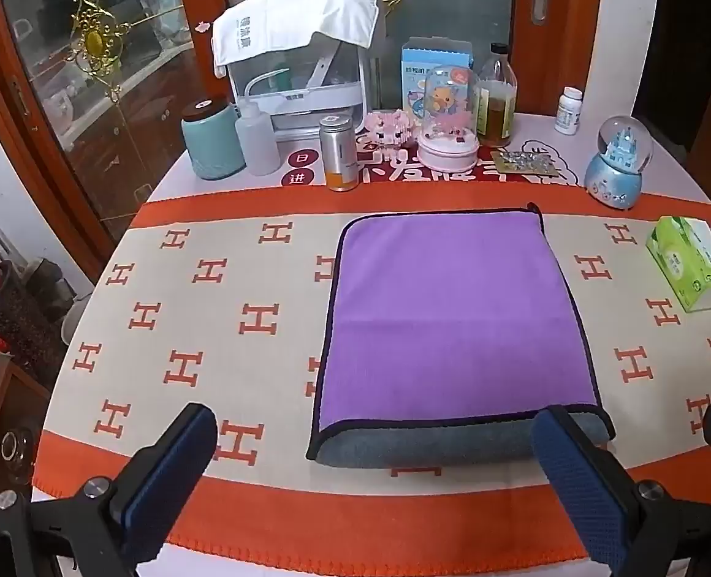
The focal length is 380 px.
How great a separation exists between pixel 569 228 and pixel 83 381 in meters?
0.71

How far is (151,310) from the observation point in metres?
0.46

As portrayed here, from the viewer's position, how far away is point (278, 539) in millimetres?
276

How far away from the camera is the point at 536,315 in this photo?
15.59 inches

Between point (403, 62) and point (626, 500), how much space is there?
690mm

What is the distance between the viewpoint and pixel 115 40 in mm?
653

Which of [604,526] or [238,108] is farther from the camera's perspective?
[238,108]

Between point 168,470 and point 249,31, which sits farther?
point 249,31

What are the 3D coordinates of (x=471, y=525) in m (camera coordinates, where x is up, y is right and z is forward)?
(-0.205, 0.099, 0.269)

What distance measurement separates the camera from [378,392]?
35.8cm

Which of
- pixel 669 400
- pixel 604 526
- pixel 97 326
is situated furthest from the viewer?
pixel 97 326

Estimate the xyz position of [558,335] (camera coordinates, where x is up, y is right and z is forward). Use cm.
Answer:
(-5.2, 22.5, 37.5)

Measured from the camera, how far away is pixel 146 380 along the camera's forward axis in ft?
1.28

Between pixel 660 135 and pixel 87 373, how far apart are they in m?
3.59

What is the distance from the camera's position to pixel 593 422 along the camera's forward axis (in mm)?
294

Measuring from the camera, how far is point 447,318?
0.41 meters

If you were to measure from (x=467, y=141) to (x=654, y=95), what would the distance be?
307.2 centimetres

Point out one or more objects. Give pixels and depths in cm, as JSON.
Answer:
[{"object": "pink music box", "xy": [449, 130], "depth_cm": 56.6}, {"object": "white appliance", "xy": [299, 70], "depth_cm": 59.5}, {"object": "purple towel", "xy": [452, 315], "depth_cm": 40.7}, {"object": "teal jar", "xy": [210, 141], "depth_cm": 58.7}]
